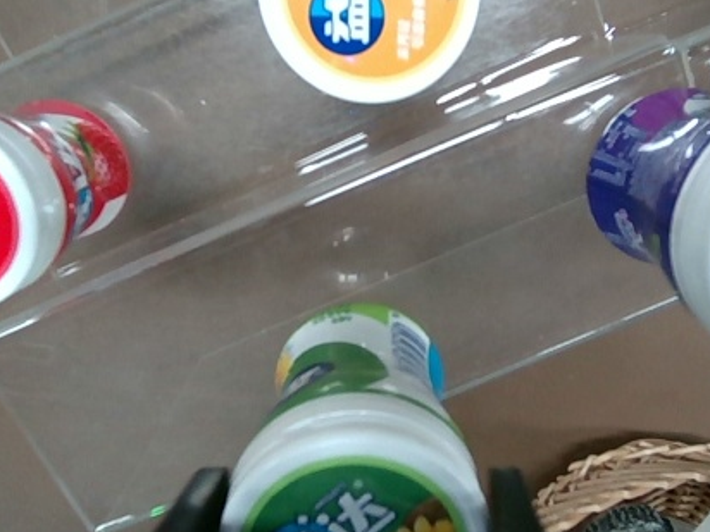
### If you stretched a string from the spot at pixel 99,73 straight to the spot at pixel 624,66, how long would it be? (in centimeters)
I'd say 25.4 centimeters.

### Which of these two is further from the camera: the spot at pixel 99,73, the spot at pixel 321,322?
Looks like the spot at pixel 99,73.

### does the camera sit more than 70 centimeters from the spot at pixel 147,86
No

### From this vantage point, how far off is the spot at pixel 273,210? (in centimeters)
Estimated at 20.2 centimeters.

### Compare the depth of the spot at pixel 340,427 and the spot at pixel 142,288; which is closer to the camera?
I'd say the spot at pixel 340,427.

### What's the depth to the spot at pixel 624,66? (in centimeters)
Around 18.6 centimeters.

